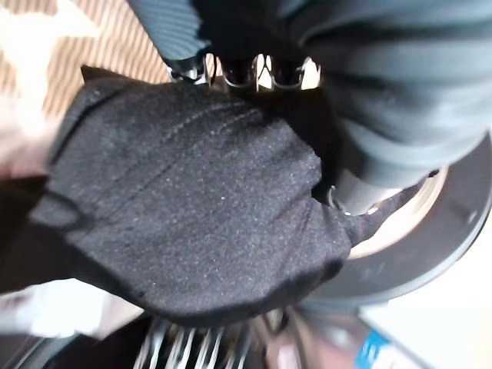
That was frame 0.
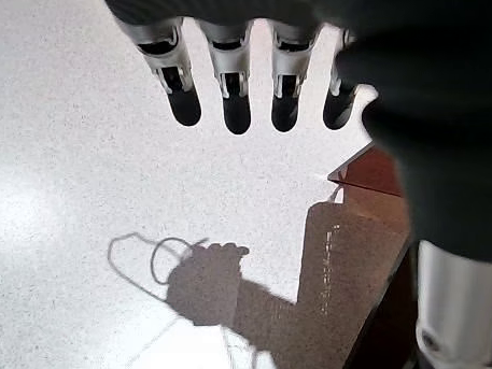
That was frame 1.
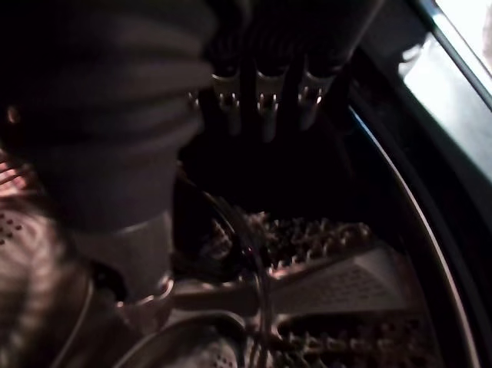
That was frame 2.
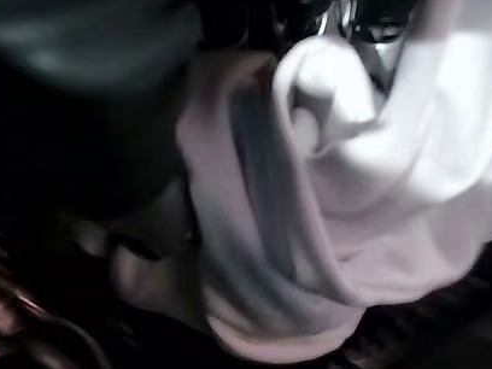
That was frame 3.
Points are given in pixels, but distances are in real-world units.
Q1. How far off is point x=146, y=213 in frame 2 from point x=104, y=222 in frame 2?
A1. 1.1 cm

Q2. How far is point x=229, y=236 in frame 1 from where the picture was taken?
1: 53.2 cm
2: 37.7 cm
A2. 1

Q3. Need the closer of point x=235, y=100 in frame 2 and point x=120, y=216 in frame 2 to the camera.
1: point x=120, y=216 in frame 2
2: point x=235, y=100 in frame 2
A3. 1

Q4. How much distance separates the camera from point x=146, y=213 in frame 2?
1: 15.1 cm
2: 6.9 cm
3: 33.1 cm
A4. 2

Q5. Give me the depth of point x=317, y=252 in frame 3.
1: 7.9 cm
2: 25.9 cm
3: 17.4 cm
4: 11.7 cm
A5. 1

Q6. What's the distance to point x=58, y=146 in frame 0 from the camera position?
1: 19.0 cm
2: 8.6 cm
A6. 2

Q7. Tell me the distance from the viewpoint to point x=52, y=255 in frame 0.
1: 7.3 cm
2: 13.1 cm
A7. 2

